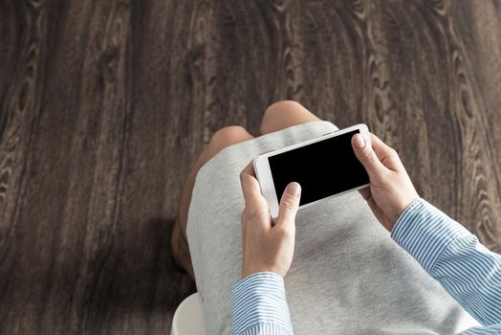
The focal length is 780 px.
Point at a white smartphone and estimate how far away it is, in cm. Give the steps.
Position in the image: (313, 168)
Endpoints: (259, 183), (370, 144)
Apparent size = √((370 − 259)² + (183 − 144)²) = 118 px
Real size ≈ 14.0 cm
Depth = focal length × real size ÷ apparent size = 780 × 14.0 ÷ 118 = 92.5 cm
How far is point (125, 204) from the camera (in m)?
1.322
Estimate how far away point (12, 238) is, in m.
1.281
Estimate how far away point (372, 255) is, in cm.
93.8
